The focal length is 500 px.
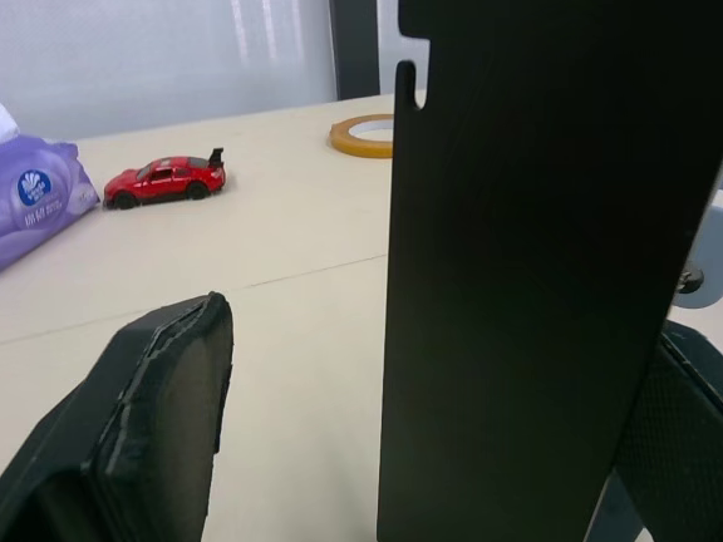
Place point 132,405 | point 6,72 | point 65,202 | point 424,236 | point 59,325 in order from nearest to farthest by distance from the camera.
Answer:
point 132,405
point 424,236
point 59,325
point 65,202
point 6,72

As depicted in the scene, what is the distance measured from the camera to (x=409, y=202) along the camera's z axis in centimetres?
8.3

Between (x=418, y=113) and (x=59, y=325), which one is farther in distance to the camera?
(x=59, y=325)

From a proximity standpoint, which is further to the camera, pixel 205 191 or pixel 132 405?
pixel 205 191

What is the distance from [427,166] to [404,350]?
0.04 metres

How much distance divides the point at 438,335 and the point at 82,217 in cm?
38.7

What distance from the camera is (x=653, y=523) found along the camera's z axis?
0.241 feet

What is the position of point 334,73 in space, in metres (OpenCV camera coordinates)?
(-0.044, -0.314, 0.791)

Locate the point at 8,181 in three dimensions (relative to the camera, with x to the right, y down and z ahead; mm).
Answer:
(-232, -59, 322)

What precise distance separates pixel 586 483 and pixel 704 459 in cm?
2.1

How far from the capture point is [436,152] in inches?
3.10

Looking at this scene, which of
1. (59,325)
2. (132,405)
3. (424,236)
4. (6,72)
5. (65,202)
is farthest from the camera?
(6,72)

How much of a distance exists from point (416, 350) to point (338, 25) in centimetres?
75.9

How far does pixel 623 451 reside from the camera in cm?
7.8

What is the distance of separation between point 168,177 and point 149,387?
376 millimetres

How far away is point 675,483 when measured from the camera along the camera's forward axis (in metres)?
0.07

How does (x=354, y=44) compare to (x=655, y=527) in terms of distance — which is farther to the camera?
(x=354, y=44)

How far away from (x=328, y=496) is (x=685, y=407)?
0.13m

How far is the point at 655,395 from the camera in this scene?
2.87 inches

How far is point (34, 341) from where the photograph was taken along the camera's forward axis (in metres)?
0.26

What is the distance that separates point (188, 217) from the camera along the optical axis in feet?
1.25

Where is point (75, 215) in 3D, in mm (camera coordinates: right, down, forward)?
(-221, -43, 380)

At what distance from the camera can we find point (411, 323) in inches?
3.69
